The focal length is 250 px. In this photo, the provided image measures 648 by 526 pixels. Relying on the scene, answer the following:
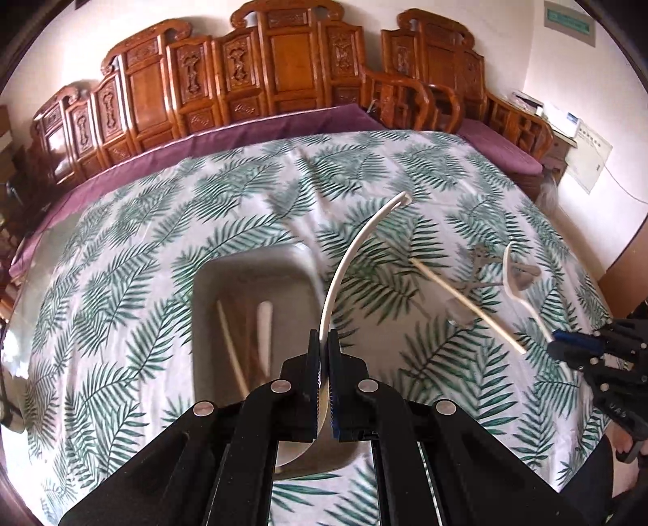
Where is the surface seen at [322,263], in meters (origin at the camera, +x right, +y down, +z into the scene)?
(-0.001, -0.014, 0.300)

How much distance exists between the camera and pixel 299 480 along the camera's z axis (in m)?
0.161

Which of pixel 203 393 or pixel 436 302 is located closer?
pixel 203 393

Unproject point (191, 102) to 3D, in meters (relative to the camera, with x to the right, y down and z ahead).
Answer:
(-0.602, -0.792, 0.812)

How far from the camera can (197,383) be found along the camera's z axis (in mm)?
167

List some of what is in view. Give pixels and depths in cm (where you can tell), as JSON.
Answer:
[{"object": "cream spoon", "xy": [337, 281]}, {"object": "fork", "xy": [507, 275], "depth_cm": 28.4}, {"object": "grey tray", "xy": [202, 307], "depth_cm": 22.2}]

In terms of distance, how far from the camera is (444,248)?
1.033 ft

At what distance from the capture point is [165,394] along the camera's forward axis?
0.661 feet

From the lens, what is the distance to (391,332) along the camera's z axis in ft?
0.806

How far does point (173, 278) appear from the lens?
11.35 inches

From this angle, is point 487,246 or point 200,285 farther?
point 487,246

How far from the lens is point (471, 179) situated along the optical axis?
1.414 ft

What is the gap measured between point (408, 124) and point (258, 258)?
778 mm

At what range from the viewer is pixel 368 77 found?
33.43 inches

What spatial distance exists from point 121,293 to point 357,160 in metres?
0.476

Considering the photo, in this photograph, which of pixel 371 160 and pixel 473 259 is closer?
pixel 473 259

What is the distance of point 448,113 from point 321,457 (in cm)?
98.5

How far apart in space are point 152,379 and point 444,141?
771mm
